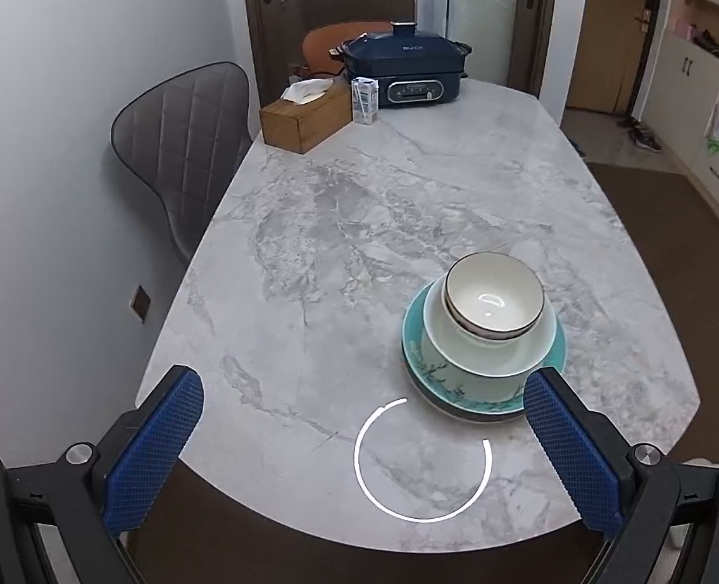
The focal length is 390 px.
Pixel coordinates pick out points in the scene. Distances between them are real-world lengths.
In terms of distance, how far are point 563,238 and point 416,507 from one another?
0.509 m

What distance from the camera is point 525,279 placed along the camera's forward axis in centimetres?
42.8

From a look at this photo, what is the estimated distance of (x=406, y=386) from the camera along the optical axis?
0.466 metres

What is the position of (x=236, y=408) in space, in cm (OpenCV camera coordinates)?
(-15.0, 14.5, 45.0)

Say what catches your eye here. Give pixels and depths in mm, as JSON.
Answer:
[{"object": "marble table", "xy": [375, 207], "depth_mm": 688}, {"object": "dark blue electric cooker", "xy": [407, 65], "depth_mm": 857}, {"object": "small carton", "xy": [364, 101], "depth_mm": 856}, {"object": "wooden tissue box", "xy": [306, 120], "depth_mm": 773}, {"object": "teal plate", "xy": [431, 382], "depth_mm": 428}, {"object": "grey quilted chair", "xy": [179, 145], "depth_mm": 955}]

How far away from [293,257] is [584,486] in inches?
22.45

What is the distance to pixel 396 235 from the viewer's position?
63.9cm

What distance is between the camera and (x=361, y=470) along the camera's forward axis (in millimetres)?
401

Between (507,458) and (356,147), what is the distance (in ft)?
2.284

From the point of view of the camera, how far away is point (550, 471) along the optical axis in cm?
37.9

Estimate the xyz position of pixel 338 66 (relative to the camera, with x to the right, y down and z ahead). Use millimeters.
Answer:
(-75, -796, 1223)

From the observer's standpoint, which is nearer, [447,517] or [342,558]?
[447,517]

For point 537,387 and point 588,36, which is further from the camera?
point 588,36

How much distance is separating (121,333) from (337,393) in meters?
0.879

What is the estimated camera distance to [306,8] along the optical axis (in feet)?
5.533

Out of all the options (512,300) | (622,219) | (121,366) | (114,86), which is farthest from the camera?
(622,219)

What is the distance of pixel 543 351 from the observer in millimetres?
393

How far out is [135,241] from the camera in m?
1.070
